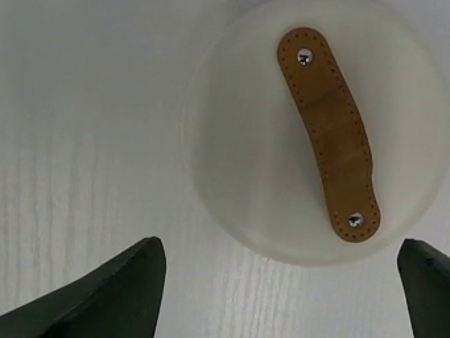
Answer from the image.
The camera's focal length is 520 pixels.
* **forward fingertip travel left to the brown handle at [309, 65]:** 7.1 cm.
